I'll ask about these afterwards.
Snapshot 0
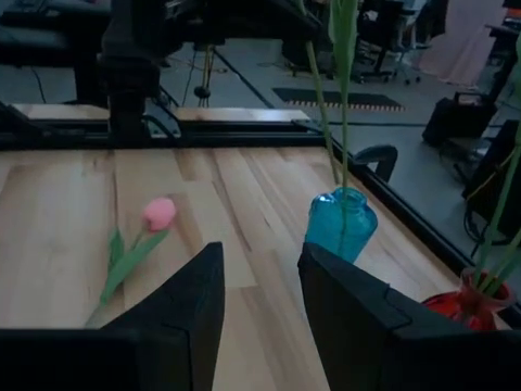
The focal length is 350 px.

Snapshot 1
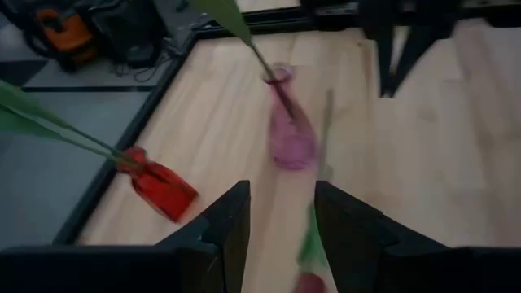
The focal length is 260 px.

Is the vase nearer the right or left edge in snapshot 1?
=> left
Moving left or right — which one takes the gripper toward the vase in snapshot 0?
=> right
